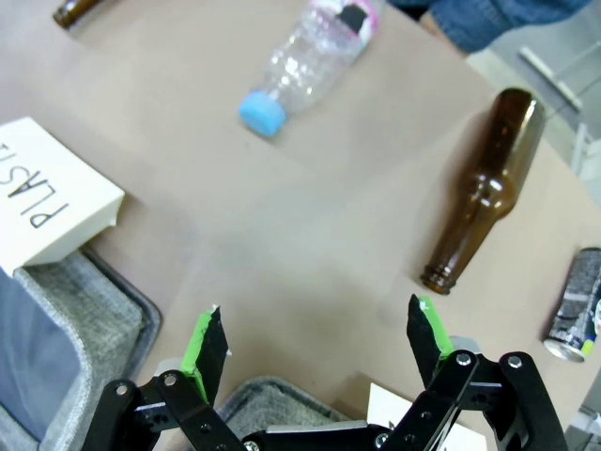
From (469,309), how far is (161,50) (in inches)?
13.43

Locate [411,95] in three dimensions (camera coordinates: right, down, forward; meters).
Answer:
(0.096, -0.116, 0.256)

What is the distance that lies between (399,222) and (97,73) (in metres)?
0.304

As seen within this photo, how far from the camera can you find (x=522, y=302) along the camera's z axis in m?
0.234

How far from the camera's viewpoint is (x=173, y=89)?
0.846 feet

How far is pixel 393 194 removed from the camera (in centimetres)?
24.7

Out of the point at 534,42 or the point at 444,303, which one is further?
the point at 534,42

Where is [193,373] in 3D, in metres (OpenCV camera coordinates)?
(-0.033, 0.045, 0.104)

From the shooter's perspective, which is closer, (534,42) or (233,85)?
(233,85)

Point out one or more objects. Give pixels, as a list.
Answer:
- dark can (575, 304)

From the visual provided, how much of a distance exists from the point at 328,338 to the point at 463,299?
0.354 feet

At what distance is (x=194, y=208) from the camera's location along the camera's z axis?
9.76 inches

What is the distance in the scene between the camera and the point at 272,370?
0.768 feet

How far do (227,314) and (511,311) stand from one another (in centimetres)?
22.3

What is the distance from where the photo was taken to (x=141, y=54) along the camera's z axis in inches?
10.39

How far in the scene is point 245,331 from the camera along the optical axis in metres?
0.237

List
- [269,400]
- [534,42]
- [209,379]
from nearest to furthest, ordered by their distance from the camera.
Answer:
1. [209,379]
2. [269,400]
3. [534,42]

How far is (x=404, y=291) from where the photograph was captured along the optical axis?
0.240 metres
